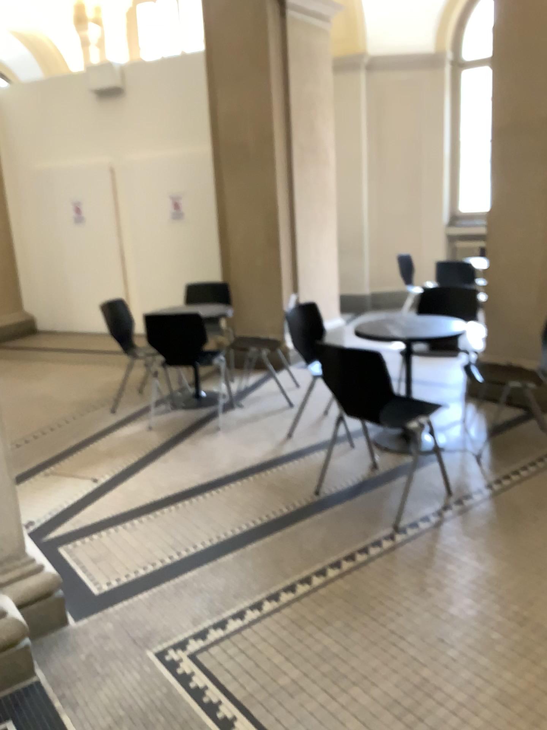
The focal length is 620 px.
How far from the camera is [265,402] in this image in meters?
4.66

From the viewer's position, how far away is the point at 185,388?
16.0 ft

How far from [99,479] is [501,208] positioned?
3.18 m

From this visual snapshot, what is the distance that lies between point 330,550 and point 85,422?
8.23ft

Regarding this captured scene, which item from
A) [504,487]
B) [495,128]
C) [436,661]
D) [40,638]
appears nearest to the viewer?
[436,661]

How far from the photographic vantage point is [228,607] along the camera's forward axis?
230 centimetres

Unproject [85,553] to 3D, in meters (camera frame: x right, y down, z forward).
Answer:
(-0.84, 0.84, 2.73)

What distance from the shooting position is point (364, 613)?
223 cm

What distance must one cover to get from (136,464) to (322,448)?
1.12 metres

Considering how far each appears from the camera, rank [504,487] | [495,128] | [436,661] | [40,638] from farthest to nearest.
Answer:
[495,128], [504,487], [40,638], [436,661]

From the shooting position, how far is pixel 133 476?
351 centimetres

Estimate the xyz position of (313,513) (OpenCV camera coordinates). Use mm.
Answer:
(186, 721, 2959)

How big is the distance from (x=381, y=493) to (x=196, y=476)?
1042 mm

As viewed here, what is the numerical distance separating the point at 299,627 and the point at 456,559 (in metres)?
0.76

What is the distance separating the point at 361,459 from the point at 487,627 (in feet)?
4.87

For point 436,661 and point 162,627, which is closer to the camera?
point 436,661

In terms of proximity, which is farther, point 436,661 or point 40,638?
point 40,638

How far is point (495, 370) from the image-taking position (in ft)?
11.1

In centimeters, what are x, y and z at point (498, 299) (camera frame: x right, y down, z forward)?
(161, -46, 444)

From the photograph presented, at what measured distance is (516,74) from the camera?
160 inches

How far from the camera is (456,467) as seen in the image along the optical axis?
3.38 meters

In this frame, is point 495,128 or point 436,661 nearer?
point 436,661

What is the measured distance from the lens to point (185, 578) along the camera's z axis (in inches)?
98.2
